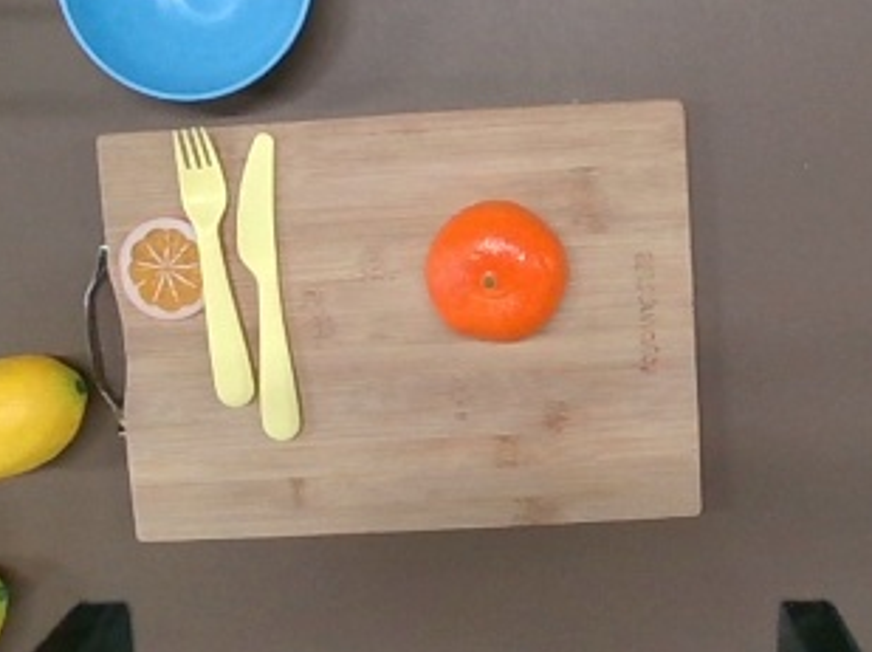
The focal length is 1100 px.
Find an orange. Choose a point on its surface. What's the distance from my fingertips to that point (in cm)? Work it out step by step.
Where the fingertips would meet: pixel (459, 626), depth ~ 16.4 cm
Orange: pixel (498, 263), depth ~ 55.9 cm
Forward = object depth - fingertip depth = 55.9 - 16.4 = 39.5 cm
Right of the fingertips ~ -0.5 cm
Down from the fingertips ~ -3.6 cm
Straight-line distance = sqrt(forward**2 + right**2 + down**2) = sqrt(39.5**2 + (-0.5)**2 + (-3.6)**2) = 39.7 cm
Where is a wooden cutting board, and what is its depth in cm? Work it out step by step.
Location: (441, 427)
Opposite edges: (124, 336), (691, 308)
Size in pixels = sqrt((691 - 124)**2 + (336 - 308)**2) = 568 px
Actual size ~ 32.1 cm
Distance from the camera = focal length * actual size / size in pixels = 1100 * 32.1 / 568 = 62.2 cm
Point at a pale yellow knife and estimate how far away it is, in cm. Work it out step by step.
Location: (277, 390)
Opposite edges: (251, 143), (280, 438)
Size in pixels = sqrt((280 - 251)**2 + (438 - 143)**2) = 296 px
Actual size ~ 16.8 cm
Distance from the camera = focal length * actual size / size in pixels = 1100 * 16.8 / 296 = 62.4 cm
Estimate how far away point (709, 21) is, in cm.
61.0
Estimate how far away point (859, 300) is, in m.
0.623
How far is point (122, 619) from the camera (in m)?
0.154
